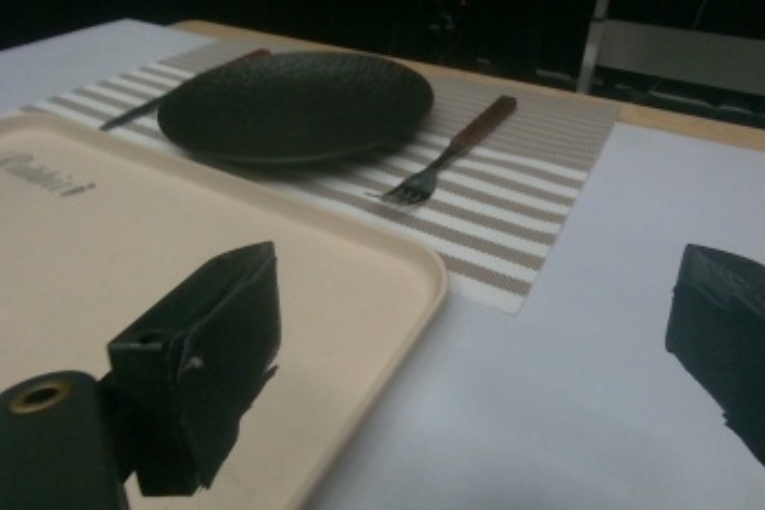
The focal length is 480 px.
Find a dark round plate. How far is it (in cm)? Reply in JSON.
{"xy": [296, 107], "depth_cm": 39.6}
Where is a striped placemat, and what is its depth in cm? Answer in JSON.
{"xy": [488, 220], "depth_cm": 29.2}
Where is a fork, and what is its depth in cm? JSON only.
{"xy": [413, 191], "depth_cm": 31.1}
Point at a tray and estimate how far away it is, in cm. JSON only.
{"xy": [94, 216], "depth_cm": 28.6}
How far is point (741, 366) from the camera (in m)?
0.08
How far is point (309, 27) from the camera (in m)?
1.58
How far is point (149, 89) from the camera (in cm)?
44.2
